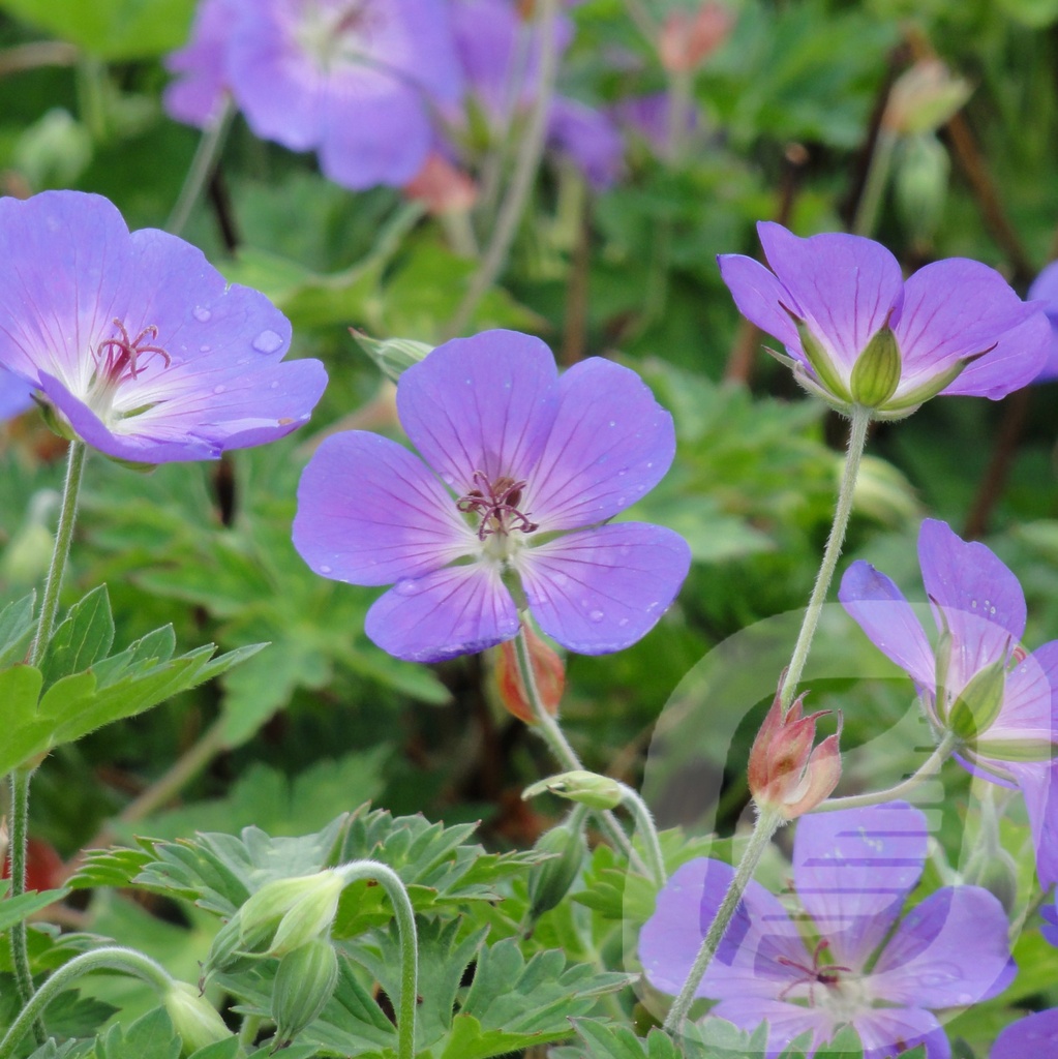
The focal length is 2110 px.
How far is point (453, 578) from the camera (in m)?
0.289
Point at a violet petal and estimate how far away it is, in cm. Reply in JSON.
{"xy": [605, 583], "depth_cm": 28.1}
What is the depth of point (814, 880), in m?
0.281
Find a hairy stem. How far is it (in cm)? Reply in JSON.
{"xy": [828, 555], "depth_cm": 26.9}
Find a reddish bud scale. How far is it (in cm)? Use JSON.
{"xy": [792, 761], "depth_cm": 25.8}
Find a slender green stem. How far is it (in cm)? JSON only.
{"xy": [28, 773], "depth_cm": 26.8}
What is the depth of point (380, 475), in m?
0.282
